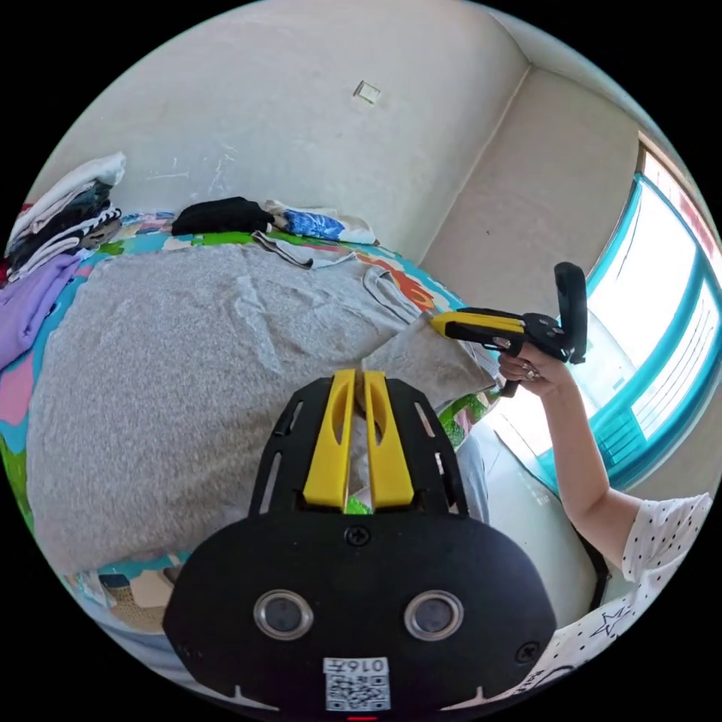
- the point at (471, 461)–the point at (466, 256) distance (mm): 1610
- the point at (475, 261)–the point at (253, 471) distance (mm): 1796
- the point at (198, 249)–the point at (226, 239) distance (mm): 119
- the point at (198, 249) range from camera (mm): 316
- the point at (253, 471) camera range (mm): 131
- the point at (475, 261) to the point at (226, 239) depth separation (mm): 978
